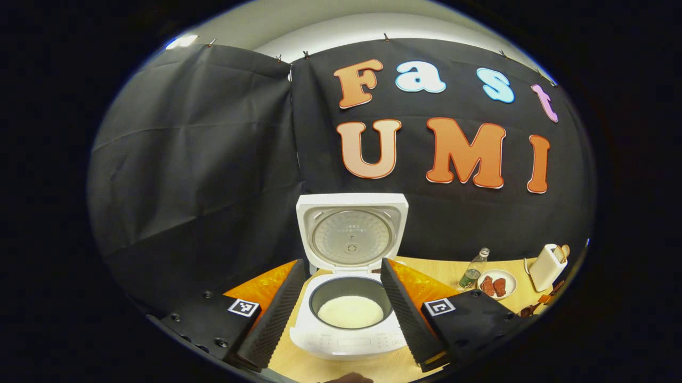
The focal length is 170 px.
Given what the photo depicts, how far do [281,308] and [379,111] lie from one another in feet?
2.777

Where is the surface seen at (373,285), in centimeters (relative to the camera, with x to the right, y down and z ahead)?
(8.9, 28.3, 39.3)

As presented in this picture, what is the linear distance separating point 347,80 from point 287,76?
1.740 ft

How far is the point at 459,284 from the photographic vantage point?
396 millimetres

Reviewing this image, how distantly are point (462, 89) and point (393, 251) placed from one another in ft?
2.583

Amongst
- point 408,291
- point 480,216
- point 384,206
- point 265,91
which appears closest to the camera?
point 408,291

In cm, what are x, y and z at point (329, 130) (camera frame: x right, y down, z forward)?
(-6.1, -41.5, 90.8)

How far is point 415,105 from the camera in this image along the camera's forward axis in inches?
23.48

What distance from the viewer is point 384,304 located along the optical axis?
0.355 metres

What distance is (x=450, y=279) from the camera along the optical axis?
0.488m

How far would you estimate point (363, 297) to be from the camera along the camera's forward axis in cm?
42.0

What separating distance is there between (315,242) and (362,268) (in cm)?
16.4

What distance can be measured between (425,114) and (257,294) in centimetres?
79.8

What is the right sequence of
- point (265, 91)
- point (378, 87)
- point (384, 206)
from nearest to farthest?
point (384, 206) < point (378, 87) < point (265, 91)

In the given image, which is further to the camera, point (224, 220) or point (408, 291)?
point (224, 220)

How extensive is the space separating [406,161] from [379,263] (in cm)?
49.7

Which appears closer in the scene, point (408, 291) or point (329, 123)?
point (408, 291)

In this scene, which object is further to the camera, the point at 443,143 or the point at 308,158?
the point at 308,158

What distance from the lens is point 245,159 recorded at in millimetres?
703

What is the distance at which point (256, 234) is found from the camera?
775mm

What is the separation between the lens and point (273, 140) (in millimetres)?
855

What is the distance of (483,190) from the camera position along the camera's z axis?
517mm

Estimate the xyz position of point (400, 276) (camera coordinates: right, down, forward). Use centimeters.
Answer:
(4.5, 7.0, 10.8)
